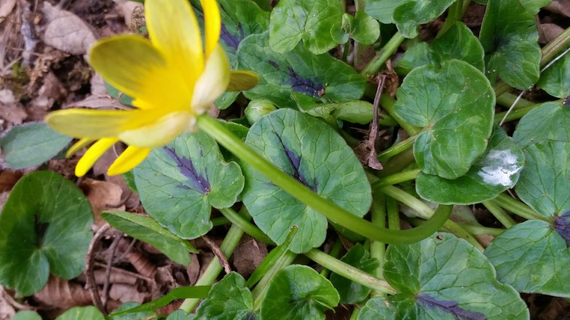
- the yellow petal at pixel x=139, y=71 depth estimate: 11 centimetres
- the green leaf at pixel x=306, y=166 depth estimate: 14 centimetres
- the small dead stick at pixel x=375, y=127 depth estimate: 15 centimetres
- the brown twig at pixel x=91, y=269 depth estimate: 18 centimetres
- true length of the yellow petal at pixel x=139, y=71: 2 centimetres
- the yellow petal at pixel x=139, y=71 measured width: 1 centimetre
